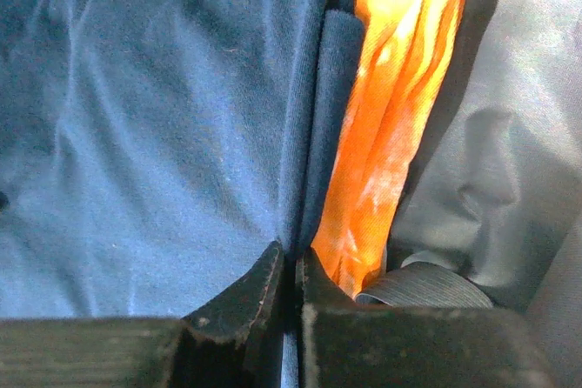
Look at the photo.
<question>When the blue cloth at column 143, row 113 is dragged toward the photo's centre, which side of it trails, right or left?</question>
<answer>left</answer>
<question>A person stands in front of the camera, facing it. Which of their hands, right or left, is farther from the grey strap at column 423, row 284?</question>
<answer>right</answer>
